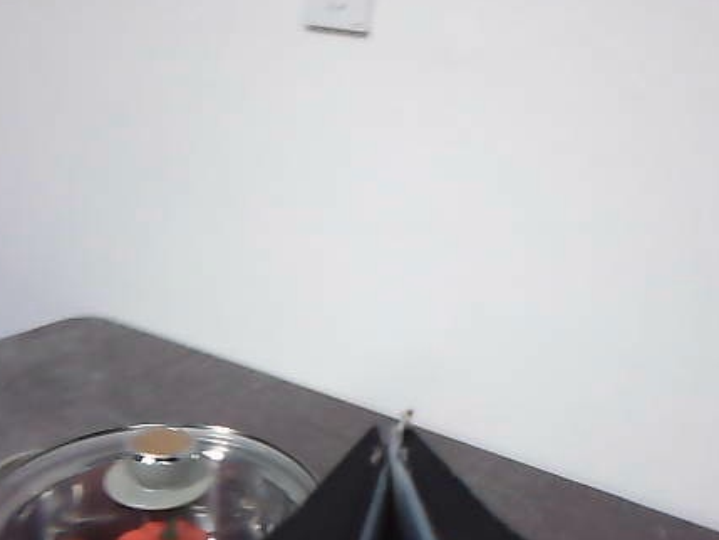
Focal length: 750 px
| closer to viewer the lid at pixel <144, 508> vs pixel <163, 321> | the lid at pixel <144, 508> |
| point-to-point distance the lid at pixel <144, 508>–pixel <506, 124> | 54 centimeters |
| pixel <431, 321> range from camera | 92 centimeters |
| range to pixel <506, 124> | 82 centimeters |
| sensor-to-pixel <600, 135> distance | 77 centimeters |
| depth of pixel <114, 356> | 106 centimeters |
